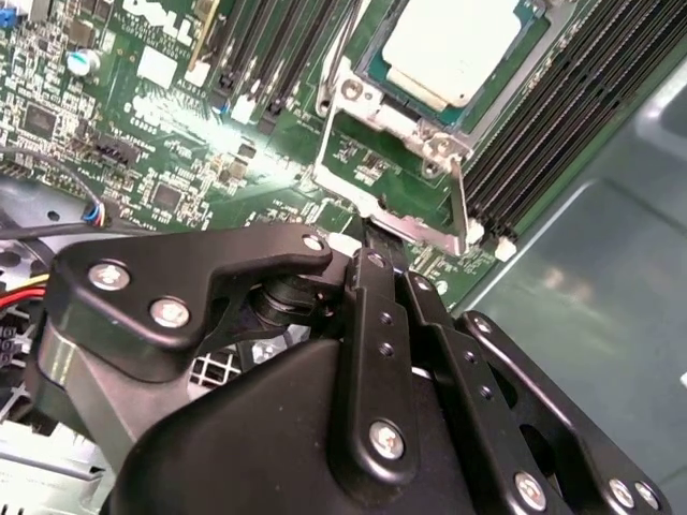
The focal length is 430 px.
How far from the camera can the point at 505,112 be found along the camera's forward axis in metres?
0.18

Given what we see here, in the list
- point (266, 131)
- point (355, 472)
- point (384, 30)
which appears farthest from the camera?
point (266, 131)

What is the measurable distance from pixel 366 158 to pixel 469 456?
145 millimetres

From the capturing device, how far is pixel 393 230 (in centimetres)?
15.7

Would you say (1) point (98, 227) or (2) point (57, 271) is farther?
(1) point (98, 227)

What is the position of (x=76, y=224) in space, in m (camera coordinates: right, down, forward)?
(-0.121, -0.014, 0.192)

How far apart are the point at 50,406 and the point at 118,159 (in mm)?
135

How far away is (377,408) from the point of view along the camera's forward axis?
2.67 inches

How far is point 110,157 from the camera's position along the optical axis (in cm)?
18.0

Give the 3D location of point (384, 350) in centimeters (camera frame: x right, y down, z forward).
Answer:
(0.9, 1.9, 8.6)

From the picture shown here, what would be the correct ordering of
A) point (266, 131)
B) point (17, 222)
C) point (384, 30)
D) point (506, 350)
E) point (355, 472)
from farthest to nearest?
point (17, 222) → point (266, 131) → point (384, 30) → point (506, 350) → point (355, 472)

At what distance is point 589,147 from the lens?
0.19m

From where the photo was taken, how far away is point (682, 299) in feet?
0.45

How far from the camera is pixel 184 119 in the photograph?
0.595ft

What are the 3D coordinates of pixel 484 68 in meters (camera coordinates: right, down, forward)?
(0.056, -0.074, 0.167)

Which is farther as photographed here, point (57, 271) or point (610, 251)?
point (610, 251)

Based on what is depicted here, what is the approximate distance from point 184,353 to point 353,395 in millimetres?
28

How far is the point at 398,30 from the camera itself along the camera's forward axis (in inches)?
6.28

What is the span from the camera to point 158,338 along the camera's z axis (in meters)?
0.07

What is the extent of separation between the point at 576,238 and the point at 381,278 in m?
0.12

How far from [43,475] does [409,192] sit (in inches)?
7.96

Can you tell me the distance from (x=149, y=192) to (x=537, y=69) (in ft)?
0.59

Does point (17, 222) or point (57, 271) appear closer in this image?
point (57, 271)
